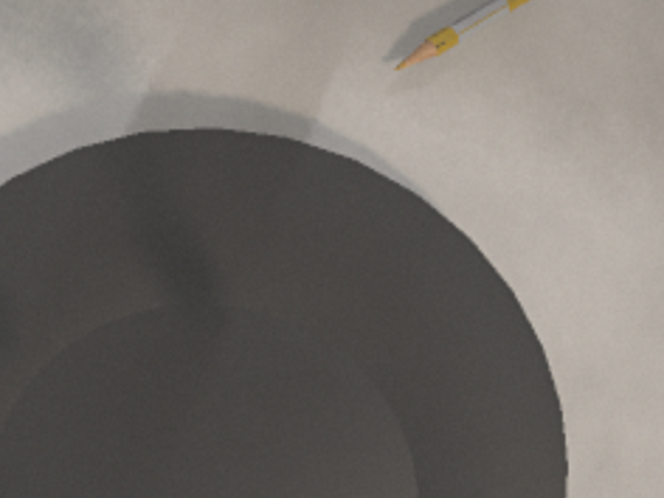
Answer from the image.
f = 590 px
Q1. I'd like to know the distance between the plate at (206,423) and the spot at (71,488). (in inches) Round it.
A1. Around 2 in, point to point.

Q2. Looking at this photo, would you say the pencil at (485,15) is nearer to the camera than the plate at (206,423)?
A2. no

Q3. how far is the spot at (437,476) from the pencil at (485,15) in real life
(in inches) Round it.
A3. Somewhere around 7 in.

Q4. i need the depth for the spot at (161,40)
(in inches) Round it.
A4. Approximately 8 in.

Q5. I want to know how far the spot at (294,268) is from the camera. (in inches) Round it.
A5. That's 7 in.

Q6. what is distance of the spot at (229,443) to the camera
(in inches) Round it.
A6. About 7 in.

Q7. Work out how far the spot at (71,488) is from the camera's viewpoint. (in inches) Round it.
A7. Roughly 7 in.

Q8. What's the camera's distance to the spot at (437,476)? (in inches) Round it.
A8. It's about 8 in away.

